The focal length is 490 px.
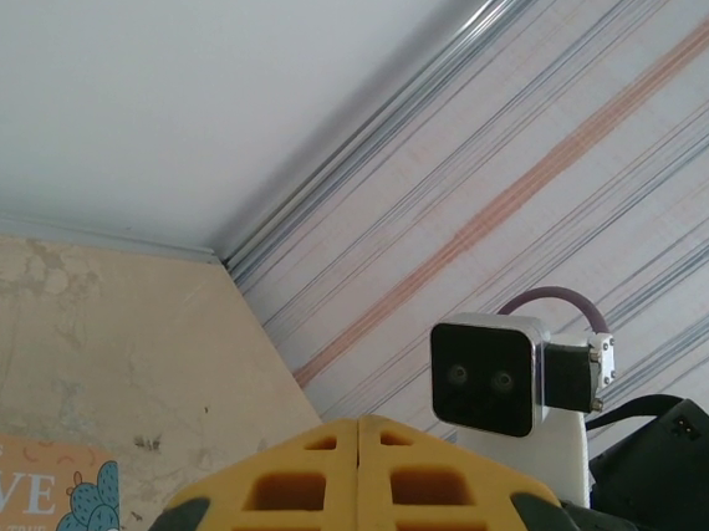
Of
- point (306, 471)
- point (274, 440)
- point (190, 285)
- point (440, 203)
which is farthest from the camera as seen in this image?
point (440, 203)

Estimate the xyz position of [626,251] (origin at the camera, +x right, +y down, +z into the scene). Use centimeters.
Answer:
(38.3, -1.9, 68.0)

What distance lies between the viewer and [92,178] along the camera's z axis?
25.51 inches

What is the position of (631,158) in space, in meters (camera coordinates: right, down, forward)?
(0.397, -0.153, 0.690)

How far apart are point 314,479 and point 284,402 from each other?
0.666 meters

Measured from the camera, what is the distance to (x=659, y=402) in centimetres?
24.7

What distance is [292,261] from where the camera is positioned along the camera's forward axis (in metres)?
0.879

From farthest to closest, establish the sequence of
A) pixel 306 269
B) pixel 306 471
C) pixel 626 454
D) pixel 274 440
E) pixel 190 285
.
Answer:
pixel 306 269
pixel 190 285
pixel 274 440
pixel 626 454
pixel 306 471

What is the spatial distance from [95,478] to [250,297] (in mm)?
581

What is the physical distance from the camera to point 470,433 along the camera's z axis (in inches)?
7.37

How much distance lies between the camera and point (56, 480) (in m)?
0.310

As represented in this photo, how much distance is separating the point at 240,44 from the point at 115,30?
0.158m

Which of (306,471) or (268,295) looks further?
(268,295)

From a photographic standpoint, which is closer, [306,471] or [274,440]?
[306,471]

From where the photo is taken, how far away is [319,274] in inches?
33.70

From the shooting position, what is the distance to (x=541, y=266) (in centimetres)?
72.0

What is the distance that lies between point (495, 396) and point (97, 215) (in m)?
0.694

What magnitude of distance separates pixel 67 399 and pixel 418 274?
51.7cm

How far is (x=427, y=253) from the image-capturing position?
2.580ft

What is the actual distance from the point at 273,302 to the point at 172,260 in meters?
0.212

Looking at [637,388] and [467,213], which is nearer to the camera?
[637,388]

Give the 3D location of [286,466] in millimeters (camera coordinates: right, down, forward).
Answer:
(-10, 30, 72)

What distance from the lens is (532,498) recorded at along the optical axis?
62 millimetres
